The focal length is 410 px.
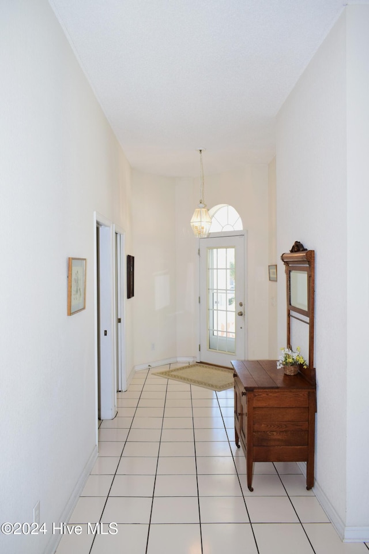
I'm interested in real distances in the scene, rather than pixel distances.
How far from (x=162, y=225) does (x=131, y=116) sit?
8.92 feet

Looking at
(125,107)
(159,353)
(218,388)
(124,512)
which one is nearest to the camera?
(124,512)

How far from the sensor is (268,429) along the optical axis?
2.75 meters

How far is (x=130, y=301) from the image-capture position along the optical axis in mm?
5578

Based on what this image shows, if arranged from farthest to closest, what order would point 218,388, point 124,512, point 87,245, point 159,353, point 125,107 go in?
point 159,353, point 218,388, point 125,107, point 87,245, point 124,512

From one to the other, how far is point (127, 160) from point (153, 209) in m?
1.06

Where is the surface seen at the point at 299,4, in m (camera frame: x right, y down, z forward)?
(0.63, -1.48, 2.21)

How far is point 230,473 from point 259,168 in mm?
4060

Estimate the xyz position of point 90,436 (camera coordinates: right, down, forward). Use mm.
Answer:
(-726, 1228, 3123)

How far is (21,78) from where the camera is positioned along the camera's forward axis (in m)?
1.73

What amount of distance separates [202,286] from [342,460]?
14.3 feet

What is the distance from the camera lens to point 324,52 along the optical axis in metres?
2.54

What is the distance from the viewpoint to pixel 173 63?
111 inches

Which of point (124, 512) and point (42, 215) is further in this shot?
point (124, 512)

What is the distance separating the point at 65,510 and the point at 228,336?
4059 millimetres

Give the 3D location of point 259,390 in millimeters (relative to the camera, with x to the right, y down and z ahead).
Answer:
(504, 769, 2738)

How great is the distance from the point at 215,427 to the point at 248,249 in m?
2.76

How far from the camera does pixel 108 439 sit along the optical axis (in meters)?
3.62

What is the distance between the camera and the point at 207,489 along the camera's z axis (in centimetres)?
279

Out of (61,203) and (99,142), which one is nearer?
(61,203)

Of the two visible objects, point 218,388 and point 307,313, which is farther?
point 218,388

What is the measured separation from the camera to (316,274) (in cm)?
272

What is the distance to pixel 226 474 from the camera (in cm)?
301
